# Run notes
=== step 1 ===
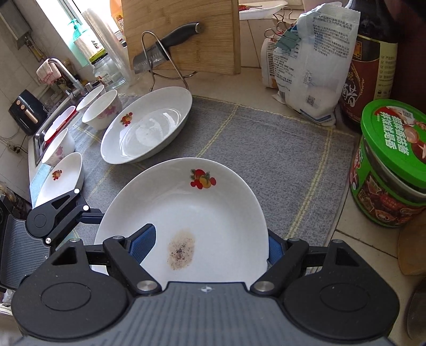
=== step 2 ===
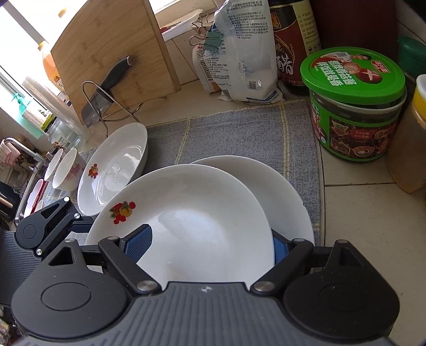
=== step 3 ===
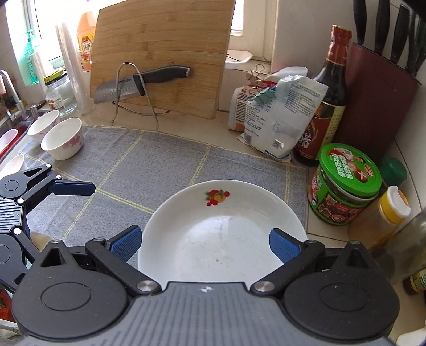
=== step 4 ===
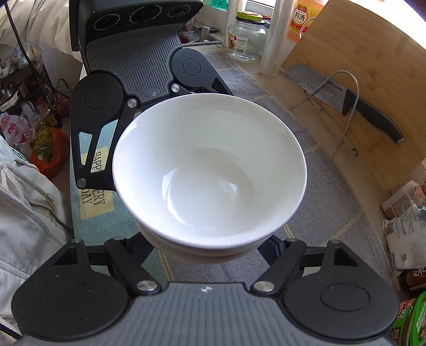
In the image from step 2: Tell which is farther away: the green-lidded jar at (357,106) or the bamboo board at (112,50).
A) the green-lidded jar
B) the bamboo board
B)
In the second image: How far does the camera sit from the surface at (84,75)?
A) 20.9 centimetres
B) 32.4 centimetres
B)
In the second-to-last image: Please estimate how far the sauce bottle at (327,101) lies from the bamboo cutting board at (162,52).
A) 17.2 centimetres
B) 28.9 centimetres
B)
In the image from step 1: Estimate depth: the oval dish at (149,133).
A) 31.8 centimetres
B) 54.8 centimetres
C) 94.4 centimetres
A)
